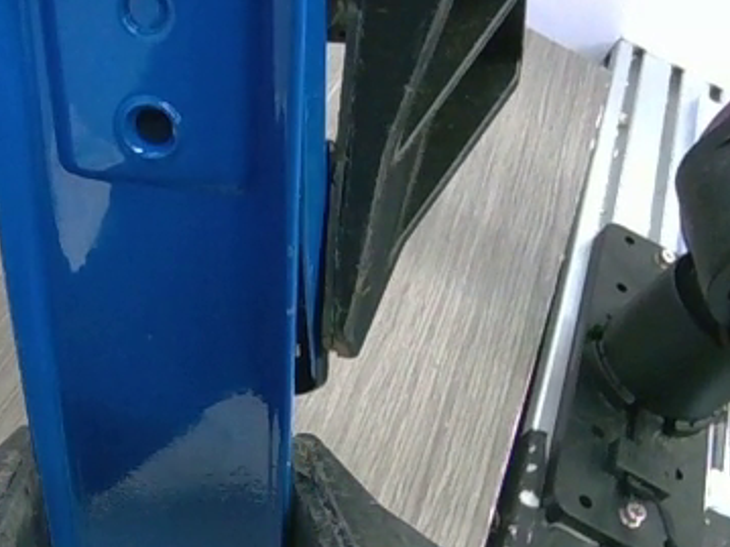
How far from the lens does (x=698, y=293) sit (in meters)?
0.41

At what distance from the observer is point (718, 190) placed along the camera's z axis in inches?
14.92

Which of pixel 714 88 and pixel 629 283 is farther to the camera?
pixel 714 88

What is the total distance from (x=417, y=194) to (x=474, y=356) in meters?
0.25

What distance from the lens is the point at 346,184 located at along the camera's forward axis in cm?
16.6

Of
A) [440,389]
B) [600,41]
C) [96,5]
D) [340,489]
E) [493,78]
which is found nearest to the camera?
[96,5]

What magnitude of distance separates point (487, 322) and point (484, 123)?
0.26 m

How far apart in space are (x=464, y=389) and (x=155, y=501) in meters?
0.32

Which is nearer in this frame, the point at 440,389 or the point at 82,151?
the point at 82,151

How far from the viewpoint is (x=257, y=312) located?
0.10 m

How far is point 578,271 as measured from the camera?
19.93 inches

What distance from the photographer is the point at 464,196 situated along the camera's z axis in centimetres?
51.0

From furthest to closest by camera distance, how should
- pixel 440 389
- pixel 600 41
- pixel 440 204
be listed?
pixel 600 41, pixel 440 204, pixel 440 389

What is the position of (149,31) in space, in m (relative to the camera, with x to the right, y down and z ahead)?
(-0.021, -0.023, 0.084)

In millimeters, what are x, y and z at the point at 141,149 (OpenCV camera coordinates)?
(-23, -13, 90)

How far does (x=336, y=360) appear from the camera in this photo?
0.40 metres

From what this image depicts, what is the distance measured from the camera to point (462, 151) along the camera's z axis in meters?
0.20

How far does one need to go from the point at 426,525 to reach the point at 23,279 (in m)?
0.29

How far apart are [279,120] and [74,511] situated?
0.209ft

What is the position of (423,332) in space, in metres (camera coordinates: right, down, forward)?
(0.026, 0.029, 0.432)

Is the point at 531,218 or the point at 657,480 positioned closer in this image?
the point at 657,480

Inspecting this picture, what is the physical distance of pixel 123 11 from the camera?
8.3 cm
